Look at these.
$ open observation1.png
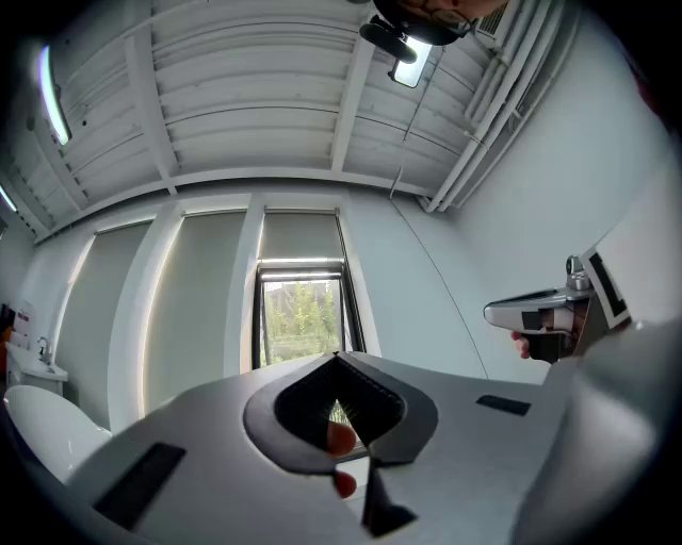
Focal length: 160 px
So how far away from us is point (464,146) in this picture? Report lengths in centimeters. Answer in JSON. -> {"value_cm": 131}
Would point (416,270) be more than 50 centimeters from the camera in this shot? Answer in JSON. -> {"value": true}
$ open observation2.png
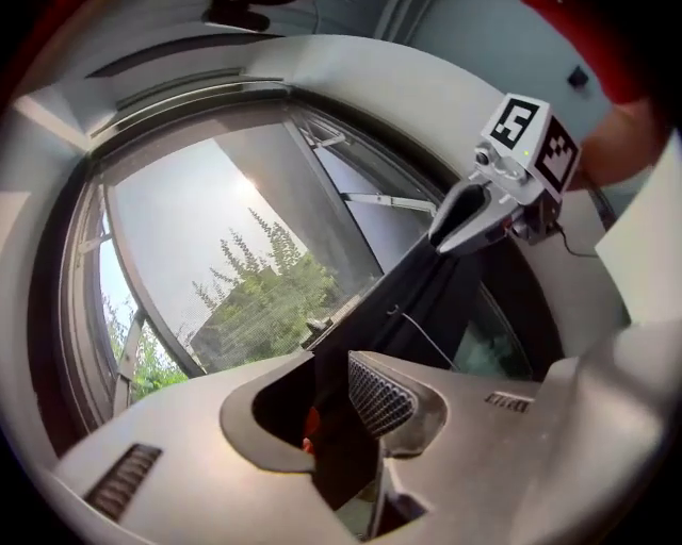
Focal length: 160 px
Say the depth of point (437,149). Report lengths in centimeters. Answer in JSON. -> {"value_cm": 30}
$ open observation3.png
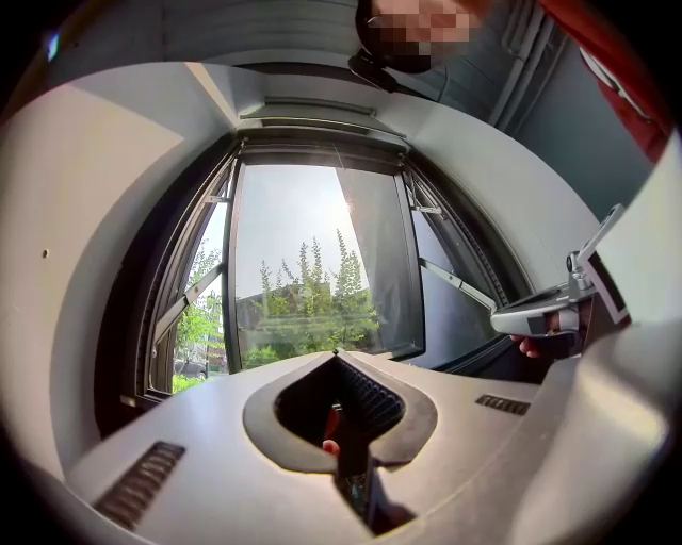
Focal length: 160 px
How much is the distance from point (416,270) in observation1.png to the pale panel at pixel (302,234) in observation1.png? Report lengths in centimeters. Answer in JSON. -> {"value_cm": 102}
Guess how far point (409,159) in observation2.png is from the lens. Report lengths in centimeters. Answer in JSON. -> {"value_cm": 33}
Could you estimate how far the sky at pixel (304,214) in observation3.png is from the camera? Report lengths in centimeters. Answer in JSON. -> {"value_cm": 54}
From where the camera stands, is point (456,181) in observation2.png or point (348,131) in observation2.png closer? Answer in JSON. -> {"value": "point (456,181) in observation2.png"}
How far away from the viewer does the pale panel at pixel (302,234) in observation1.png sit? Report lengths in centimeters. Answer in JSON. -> {"value_cm": 141}
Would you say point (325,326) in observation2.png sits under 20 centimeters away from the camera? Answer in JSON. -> {"value": false}
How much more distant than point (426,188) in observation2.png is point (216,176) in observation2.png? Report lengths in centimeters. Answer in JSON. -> {"value_cm": 5}
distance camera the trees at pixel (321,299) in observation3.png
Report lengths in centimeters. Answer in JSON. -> {"value_cm": 52}
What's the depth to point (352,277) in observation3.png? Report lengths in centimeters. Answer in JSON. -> {"value_cm": 55}
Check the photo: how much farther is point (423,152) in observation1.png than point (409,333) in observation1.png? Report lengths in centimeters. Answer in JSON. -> {"value_cm": 49}
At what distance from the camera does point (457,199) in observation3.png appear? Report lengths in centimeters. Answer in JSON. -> {"value_cm": 41}
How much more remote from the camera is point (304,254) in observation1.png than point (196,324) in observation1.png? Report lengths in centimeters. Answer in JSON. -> {"value_cm": 45}
